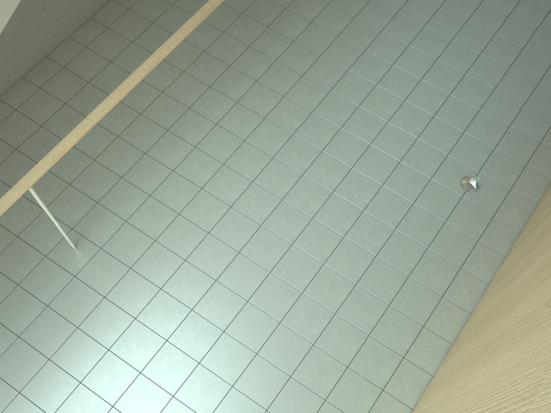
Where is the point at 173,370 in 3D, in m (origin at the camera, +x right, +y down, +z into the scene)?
(-0.79, 1.22, 3.44)

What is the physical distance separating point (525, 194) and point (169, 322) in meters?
3.34

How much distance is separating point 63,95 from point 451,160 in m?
3.70

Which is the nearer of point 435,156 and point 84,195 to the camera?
point 84,195

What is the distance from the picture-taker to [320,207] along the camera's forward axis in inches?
170

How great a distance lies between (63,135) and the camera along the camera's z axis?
470 cm

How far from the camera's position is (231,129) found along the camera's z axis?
479 centimetres

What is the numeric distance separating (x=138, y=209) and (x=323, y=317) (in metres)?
1.87

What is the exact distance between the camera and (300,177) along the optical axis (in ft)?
14.8

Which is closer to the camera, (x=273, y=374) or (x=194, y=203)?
(x=273, y=374)

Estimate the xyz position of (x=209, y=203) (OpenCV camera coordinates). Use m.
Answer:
(-0.58, -0.02, 4.32)

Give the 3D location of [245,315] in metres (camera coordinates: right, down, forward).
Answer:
(-0.24, 0.85, 3.72)

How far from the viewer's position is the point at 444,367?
328 centimetres

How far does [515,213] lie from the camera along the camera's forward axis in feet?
14.2

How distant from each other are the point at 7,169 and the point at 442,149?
13.0ft

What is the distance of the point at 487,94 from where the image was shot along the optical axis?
5.11 metres

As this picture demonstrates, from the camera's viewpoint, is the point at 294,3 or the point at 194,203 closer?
the point at 194,203

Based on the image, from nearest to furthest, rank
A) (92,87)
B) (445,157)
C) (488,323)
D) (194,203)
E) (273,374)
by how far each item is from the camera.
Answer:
(488,323) < (273,374) < (194,203) < (445,157) < (92,87)

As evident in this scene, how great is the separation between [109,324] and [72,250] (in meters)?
0.77

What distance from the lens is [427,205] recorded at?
4355 millimetres

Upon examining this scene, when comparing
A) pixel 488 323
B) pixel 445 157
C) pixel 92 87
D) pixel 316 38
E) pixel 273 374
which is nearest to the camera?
pixel 488 323

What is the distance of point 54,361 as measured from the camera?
3455 mm

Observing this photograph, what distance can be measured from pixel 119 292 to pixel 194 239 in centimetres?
77
